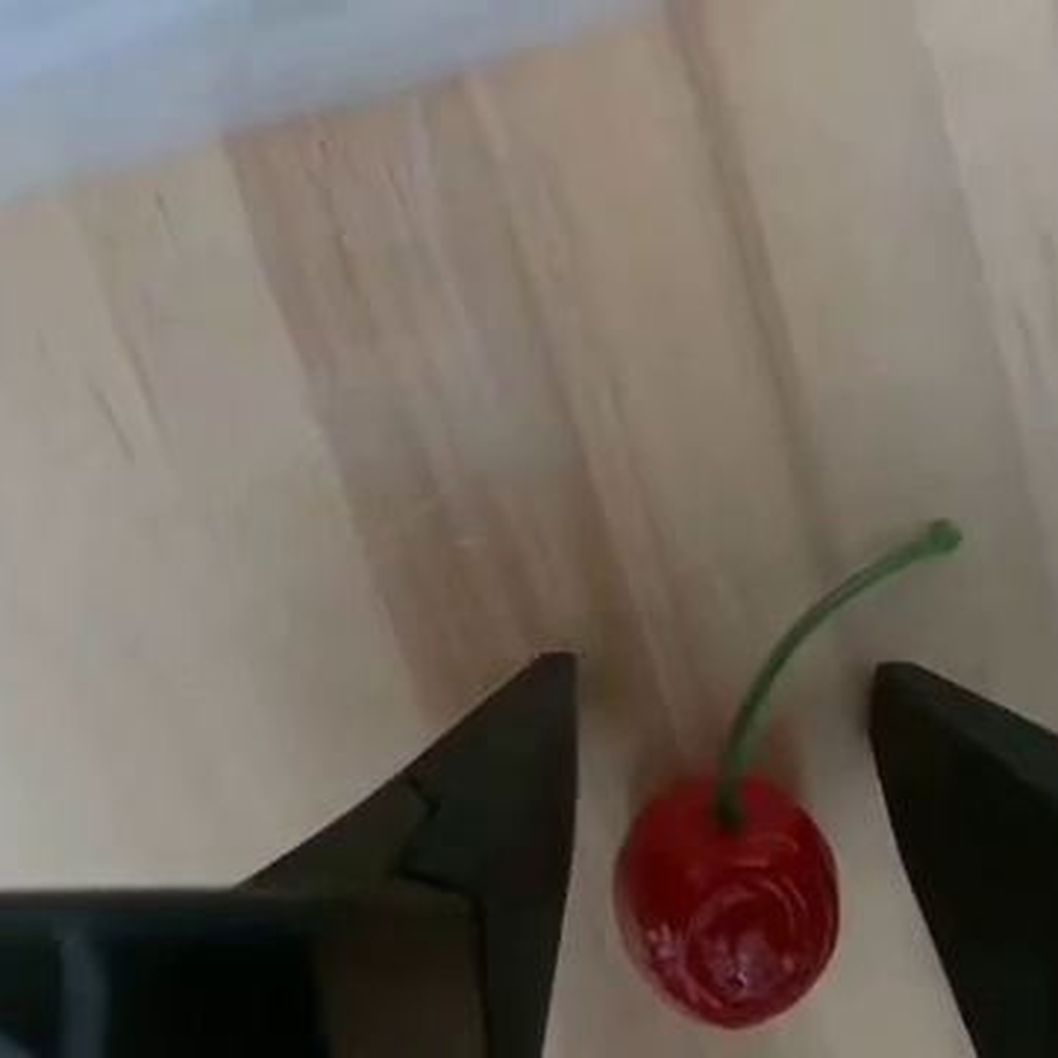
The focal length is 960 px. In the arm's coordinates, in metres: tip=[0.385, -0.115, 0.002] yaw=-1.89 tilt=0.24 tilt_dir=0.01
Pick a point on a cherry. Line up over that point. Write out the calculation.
Cherry: at (724, 894)
Spot straight below the gripper: (718, 693)
Error right in the image ≈ 0.001 m
Error up in the image ≈ -0.016 m
Image right, in the arm's axes = (cos(yaw), sin(yaw)) = (cos(-1.89), sin(-1.89)) = (-0.314, -0.949)
Image up, in the arm's axes = (-sin(yaw), cos(yaw)) = (0.949, -0.314)
Move = error right × image right + error up × image up = 0.001 × (-0.314, -0.949) + (-0.016) × (0.949, -0.314) = (-0.015, 0.004) m
New position = tip + move = (0.385, -0.115) + (-0.015, 0.004) = (0.370, -0.111) m
Distance to move = √((-0.015)² + 0.004²) = 0.016 m
Lined up to begin with (within 0.02 m)? 0.016 < 0.02, so yes
